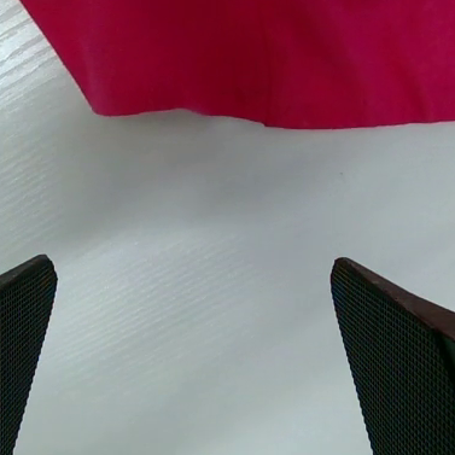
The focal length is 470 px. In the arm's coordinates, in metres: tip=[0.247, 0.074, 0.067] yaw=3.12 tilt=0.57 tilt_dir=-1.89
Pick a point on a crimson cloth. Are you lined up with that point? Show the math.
Crimson cloth: pixel (297, 24)
Going straight down, the gripper lands at: (167, 209)
Error right in the image ≈ 0.050 m
Error up in the image ≈ 0.074 m
Image right, in the arm's axes = (cos(yaw), sin(yaw)) = (cos(3.12), sin(3.12)) = (-1.000, 0.022)
Image up, in the arm's axes = (-sin(yaw), cos(yaw)) = (-0.022, -1.000)
Move = error right × image right + error up × image up = 0.050 × (-1.000, 0.022) + 0.074 × (-0.022, -1.000) = (-0.052, -0.073) m
Goal = tip + move = (0.247, 0.074) + (-0.052, -0.073) = (0.195, 0.001) m
Length of the move = √((-0.052)² + (-0.073)²) = 0.090 m
Lined up (within 0.02 m)? 0.090 ≥ 0.02, so no
